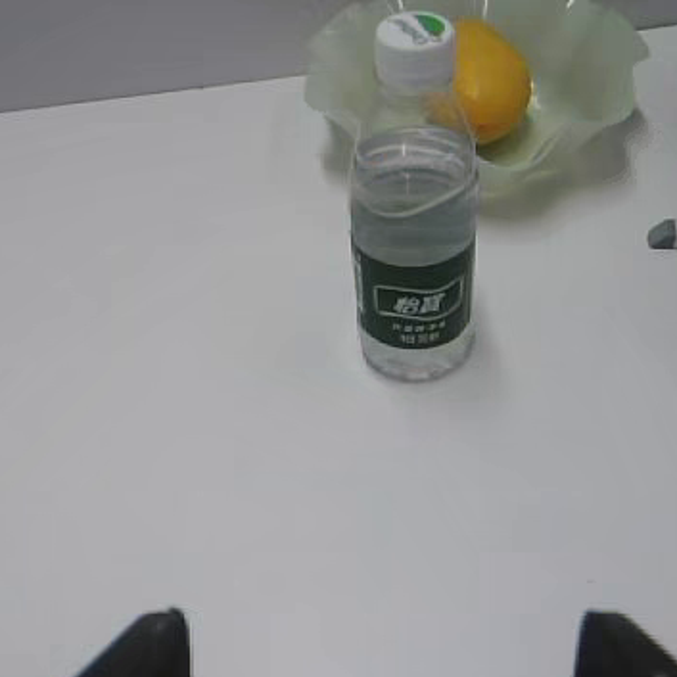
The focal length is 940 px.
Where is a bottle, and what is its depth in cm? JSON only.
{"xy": [415, 158], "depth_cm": 39.9}
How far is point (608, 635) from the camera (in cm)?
10.8
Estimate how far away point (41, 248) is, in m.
0.575
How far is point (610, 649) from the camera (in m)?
0.104
